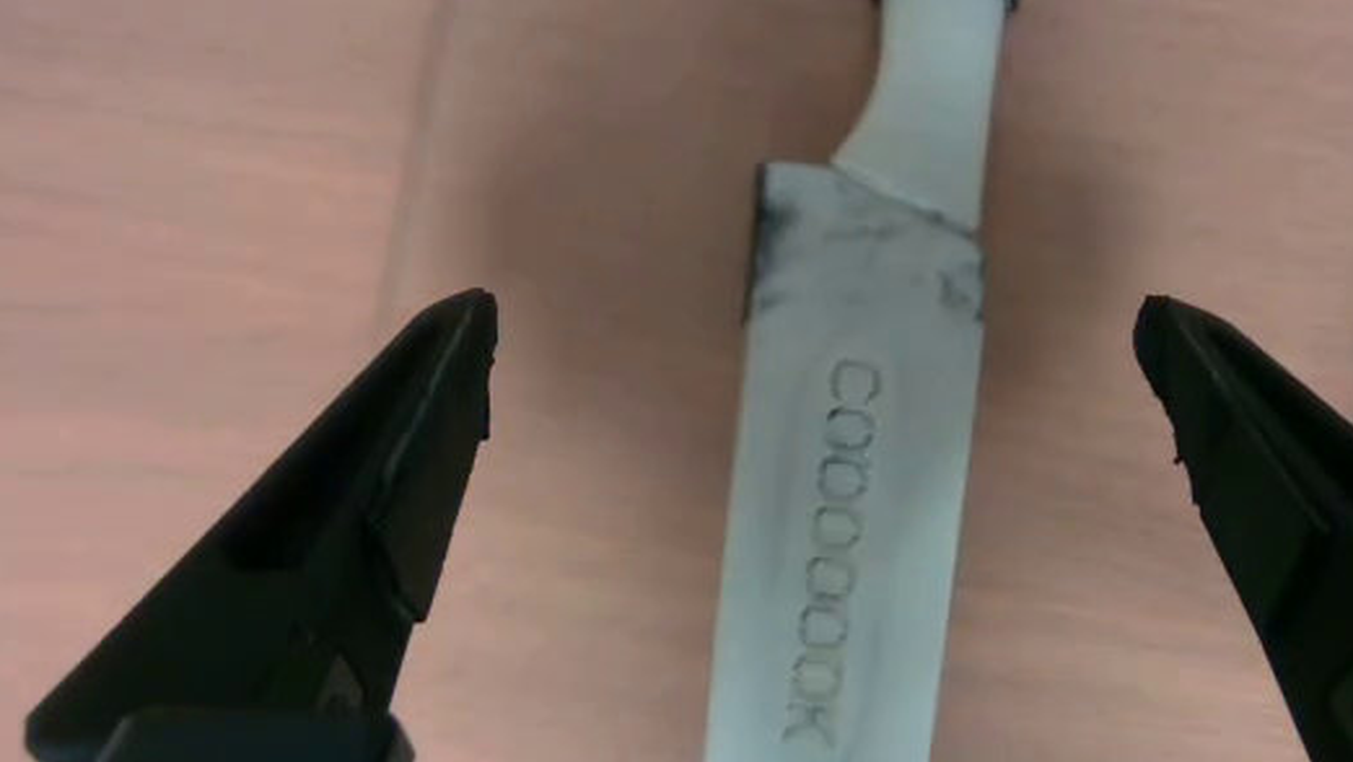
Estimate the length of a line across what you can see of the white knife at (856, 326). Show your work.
Real span: about 4.7 cm
Edge pixels: (751, 315), (980, 341)
Span in the image = sqrt((980 - 751)^2 + (341 - 315)^2) = 230 px
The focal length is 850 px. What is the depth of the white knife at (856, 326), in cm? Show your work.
Distance = focal length * real span / span in the image = 850 * 4.7 / 230 = 17.4 cm
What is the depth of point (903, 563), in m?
0.169
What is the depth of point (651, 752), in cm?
17.9
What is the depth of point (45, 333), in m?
0.186
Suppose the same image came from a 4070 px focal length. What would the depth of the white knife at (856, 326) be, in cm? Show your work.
Distance = focal length * real span / span in the image = 4070 * 4.7 / 230 = 83.2 cm
